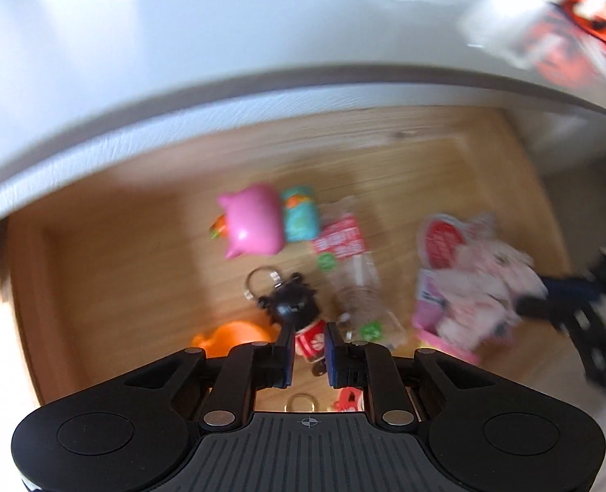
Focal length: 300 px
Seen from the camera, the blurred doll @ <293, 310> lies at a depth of 7.3 inches.
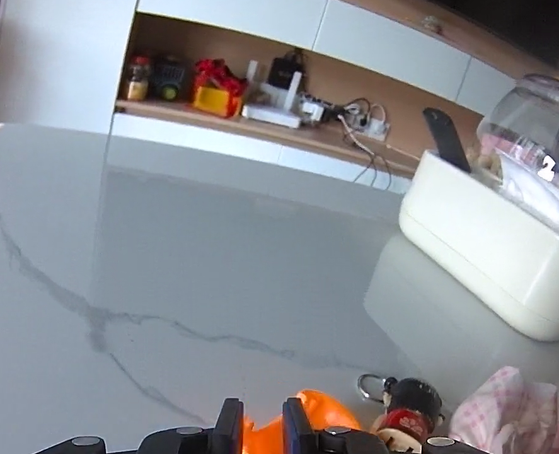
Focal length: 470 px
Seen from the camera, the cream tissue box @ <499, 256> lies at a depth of 15.4 inches.
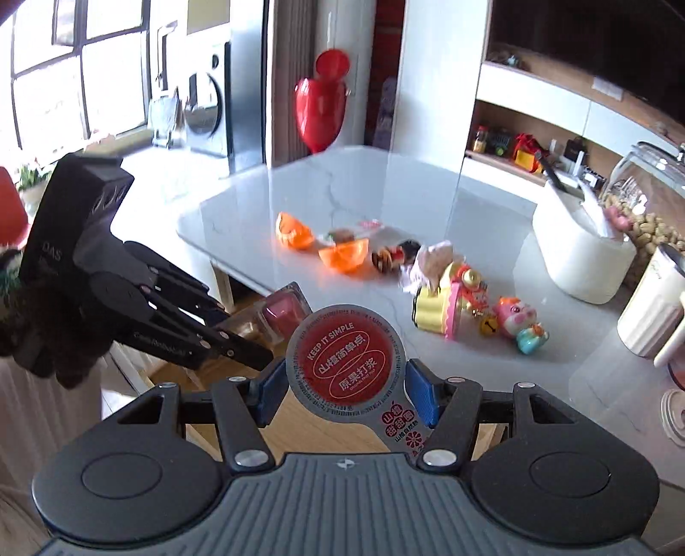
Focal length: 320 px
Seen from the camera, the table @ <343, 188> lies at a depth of 25.0 inches.
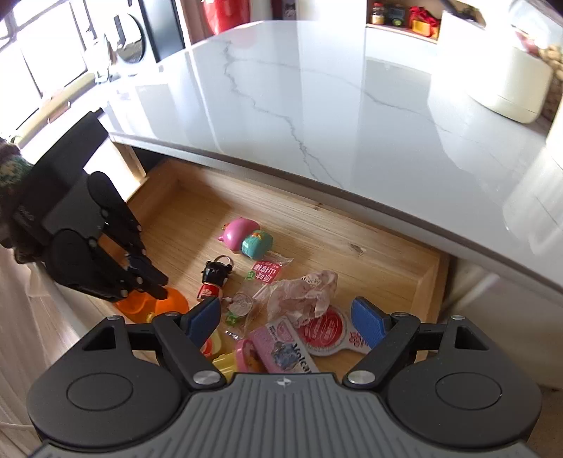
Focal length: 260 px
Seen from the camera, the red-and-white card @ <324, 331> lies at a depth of 10.4 inches.
